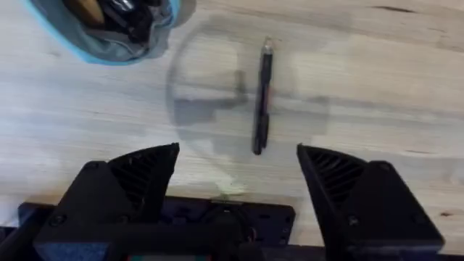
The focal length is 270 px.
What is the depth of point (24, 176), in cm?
33.7
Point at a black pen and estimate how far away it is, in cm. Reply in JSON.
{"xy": [262, 103], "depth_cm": 32.6}
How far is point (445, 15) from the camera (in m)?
0.318
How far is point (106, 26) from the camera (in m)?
0.266
